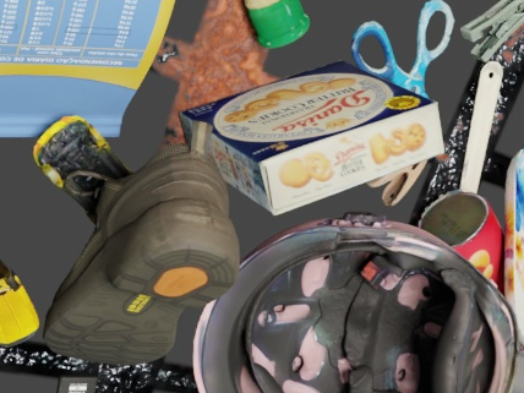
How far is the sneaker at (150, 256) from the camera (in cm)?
79.5
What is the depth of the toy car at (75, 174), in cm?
81.3
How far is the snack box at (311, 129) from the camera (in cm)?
82.6
